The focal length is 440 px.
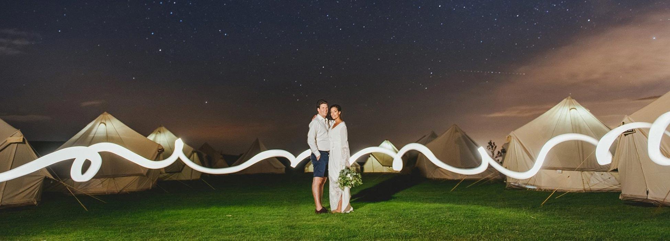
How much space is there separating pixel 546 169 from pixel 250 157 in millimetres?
20311

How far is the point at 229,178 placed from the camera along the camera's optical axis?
2509 centimetres

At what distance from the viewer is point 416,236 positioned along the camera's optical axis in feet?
19.9

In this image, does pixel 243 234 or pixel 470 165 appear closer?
pixel 243 234

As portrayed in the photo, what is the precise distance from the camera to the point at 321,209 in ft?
27.6

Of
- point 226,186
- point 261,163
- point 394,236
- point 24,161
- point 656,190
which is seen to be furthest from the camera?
point 261,163

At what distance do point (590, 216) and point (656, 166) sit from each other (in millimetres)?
2882

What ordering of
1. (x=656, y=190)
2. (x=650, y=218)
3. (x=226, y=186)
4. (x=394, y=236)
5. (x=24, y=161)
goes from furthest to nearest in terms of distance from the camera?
(x=226, y=186), (x=24, y=161), (x=656, y=190), (x=650, y=218), (x=394, y=236)

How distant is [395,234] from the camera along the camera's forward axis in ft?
20.3

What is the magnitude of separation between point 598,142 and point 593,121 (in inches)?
338

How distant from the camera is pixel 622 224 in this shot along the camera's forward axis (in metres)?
6.89

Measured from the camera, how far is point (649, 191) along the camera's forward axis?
941 cm

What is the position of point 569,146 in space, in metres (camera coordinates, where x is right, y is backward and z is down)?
(7.46, -13.83, 0.84)

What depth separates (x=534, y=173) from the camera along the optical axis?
7641mm

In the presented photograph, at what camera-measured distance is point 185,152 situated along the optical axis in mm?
22453

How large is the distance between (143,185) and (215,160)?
16.1m

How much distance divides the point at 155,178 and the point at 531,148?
45.4 feet

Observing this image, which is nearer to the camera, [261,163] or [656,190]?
[656,190]

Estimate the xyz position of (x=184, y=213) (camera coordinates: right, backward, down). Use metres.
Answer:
(-3.12, -9.00, 1.91)

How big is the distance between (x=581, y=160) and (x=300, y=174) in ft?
65.3

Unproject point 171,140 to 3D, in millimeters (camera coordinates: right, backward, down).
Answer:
(-8728, -23250, 1055)

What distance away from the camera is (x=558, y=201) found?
409 inches

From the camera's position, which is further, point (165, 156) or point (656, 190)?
point (165, 156)
